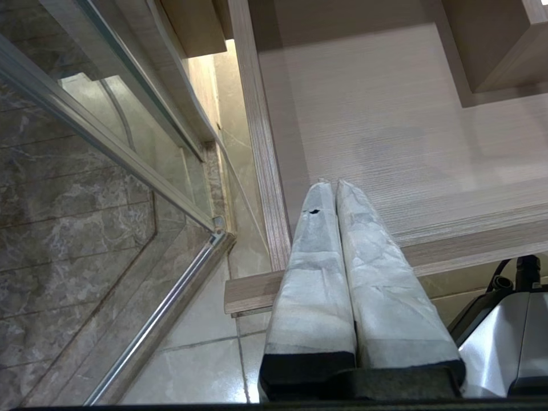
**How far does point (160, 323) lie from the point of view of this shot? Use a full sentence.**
The depth at point (160, 323) is 0.586 m.

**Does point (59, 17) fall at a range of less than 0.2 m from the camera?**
no

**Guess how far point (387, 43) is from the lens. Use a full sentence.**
The distance between the camera and point (387, 43) comes out to 0.454 m.

